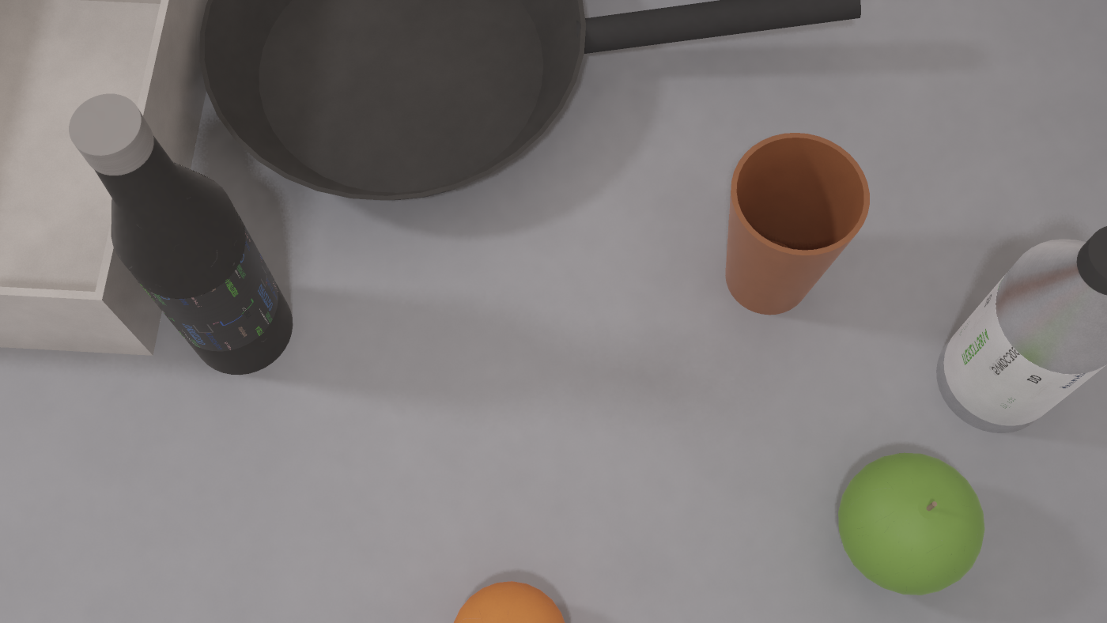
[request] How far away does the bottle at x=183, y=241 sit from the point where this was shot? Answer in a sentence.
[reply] It's roughly 0.554 metres from the lens.
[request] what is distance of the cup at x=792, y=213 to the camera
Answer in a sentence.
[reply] I'd estimate 0.692 metres.
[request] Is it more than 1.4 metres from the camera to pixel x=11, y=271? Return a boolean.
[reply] false
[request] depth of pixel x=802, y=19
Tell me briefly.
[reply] Depth: 0.716 metres.
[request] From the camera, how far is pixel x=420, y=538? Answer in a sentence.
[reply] The depth is 0.658 metres.
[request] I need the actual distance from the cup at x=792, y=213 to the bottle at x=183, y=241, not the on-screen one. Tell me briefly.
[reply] Close to 0.344 metres.
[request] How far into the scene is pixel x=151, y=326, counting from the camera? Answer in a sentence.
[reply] Pixel x=151, y=326 sits about 0.695 metres away.
